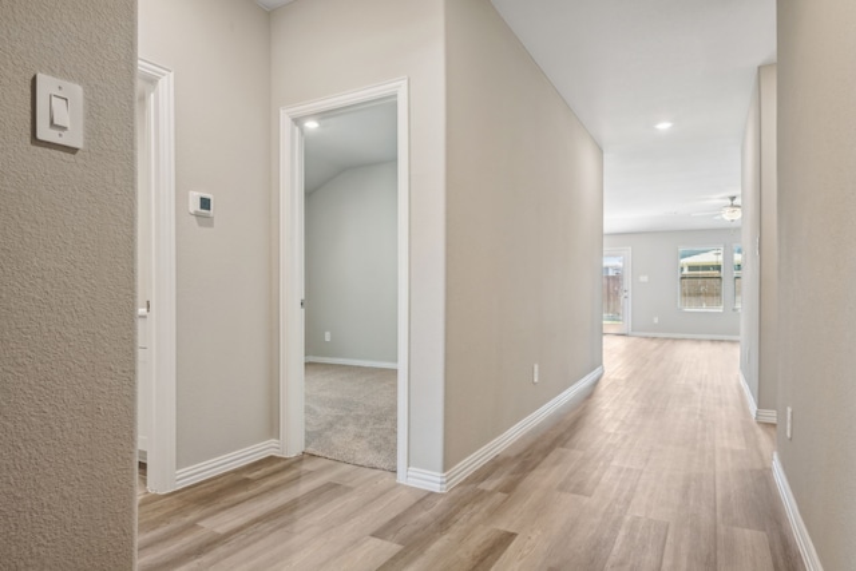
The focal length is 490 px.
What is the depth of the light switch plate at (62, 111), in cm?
81.3
